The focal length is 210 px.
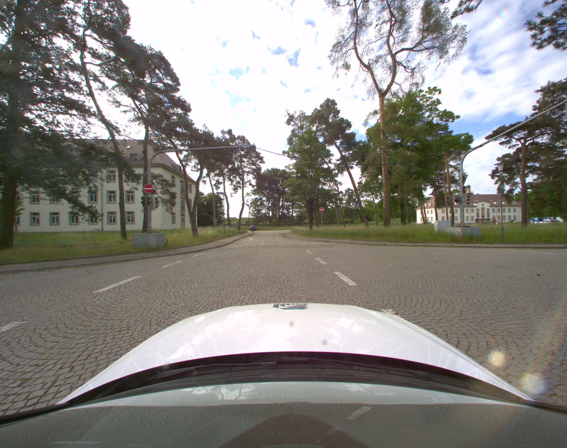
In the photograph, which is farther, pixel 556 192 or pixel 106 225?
pixel 106 225

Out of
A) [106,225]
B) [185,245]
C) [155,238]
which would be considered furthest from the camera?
[106,225]

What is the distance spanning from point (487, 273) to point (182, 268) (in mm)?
9803

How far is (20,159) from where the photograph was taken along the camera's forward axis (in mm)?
10067

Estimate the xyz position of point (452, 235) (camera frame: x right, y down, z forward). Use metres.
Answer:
(11.93, 0.89, 15.38)

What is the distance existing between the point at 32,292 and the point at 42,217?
45459mm

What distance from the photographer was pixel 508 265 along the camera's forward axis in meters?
7.23

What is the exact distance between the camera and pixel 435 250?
37.2 feet

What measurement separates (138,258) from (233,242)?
918 centimetres

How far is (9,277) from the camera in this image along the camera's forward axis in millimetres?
7129

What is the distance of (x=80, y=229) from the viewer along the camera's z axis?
3529 cm

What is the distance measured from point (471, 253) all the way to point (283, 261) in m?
9.05

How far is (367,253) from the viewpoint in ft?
35.6

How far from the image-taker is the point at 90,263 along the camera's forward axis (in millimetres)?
9430

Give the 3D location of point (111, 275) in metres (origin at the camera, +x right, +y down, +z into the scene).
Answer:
(-5.68, 1.69, 6.83)

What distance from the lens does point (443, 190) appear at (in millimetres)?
54512

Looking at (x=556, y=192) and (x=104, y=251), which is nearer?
(x=104, y=251)

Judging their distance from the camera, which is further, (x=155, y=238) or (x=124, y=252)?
(x=155, y=238)

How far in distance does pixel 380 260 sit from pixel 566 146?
31010mm

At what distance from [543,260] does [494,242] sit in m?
7.44

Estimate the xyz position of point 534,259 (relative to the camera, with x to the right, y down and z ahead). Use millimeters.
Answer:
(9416, 1391, 8095)

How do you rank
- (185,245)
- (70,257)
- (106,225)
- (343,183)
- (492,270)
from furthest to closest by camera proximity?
(343,183)
(106,225)
(185,245)
(70,257)
(492,270)

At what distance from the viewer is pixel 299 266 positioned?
24.7 feet
